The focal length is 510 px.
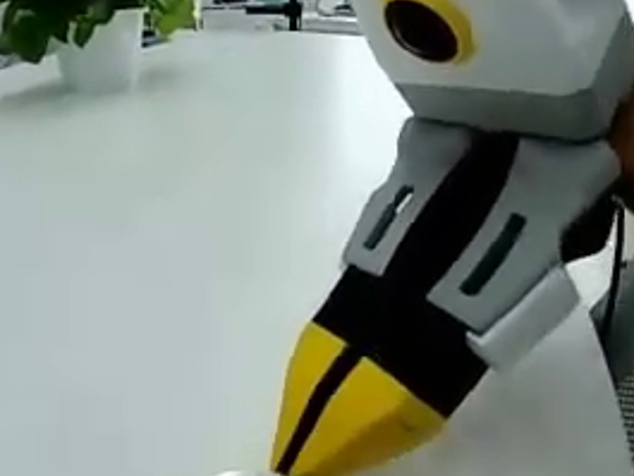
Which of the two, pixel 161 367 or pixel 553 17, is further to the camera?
pixel 161 367

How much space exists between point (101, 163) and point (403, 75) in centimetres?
34.1

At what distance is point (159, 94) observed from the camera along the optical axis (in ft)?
2.239

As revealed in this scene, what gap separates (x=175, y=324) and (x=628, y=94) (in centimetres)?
20.4

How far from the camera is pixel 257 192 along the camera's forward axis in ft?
1.207

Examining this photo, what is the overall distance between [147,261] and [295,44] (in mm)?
1154

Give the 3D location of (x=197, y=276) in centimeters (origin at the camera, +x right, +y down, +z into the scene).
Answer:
(-6.3, 2.0, 26.4)

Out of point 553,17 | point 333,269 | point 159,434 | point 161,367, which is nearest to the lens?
point 553,17

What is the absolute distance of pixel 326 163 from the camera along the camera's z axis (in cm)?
43.1

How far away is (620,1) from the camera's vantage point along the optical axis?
0.113 meters

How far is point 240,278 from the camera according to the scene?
0.264m

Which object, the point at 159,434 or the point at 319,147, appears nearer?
the point at 159,434

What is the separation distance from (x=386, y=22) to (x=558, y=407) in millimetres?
164

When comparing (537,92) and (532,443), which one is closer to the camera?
(537,92)

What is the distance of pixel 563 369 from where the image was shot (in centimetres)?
21.1

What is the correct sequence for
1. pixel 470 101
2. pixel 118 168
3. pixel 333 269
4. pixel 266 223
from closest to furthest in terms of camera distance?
1. pixel 470 101
2. pixel 333 269
3. pixel 266 223
4. pixel 118 168

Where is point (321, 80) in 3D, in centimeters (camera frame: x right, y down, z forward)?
(1.1, -26.1, 81.1)

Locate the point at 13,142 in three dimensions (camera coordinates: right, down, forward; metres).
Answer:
(-0.338, -0.117, 0.494)

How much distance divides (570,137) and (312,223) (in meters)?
0.212

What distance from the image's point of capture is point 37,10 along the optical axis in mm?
603

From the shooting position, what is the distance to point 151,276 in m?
0.261

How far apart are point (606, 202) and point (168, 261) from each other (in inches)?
8.71

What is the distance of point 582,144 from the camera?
0.127 m
